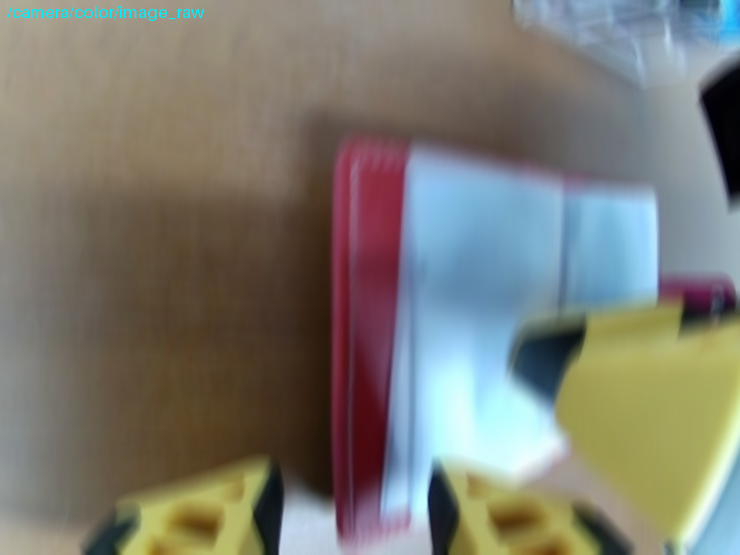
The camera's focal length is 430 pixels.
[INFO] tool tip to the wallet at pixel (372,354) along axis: 18 millimeters
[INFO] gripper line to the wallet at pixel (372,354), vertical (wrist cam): 23 millimeters up
